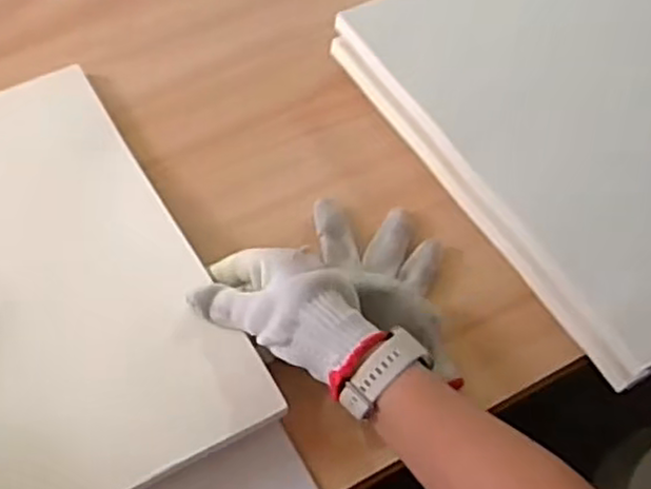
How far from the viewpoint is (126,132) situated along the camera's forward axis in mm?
619

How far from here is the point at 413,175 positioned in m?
0.64

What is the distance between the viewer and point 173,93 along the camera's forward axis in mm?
655

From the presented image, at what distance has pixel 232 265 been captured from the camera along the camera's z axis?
1.694 feet

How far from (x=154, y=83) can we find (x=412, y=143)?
228 millimetres

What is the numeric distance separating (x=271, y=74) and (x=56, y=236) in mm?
242

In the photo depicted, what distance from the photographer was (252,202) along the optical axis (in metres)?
0.61

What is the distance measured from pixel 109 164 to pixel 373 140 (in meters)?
0.22

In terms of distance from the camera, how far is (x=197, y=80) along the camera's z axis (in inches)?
26.20

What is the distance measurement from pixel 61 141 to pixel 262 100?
0.17m

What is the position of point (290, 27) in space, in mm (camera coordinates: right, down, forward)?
(-37, -192, 708)

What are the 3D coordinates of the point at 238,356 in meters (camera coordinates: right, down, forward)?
(-0.059, 0.076, 0.487)

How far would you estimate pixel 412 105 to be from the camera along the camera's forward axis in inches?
24.92

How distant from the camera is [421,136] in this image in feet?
2.07

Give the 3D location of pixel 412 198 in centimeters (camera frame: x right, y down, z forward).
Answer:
(6.7, -3.4, 62.9)

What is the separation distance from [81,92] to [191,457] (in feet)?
1.13

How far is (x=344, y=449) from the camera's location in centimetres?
50.6
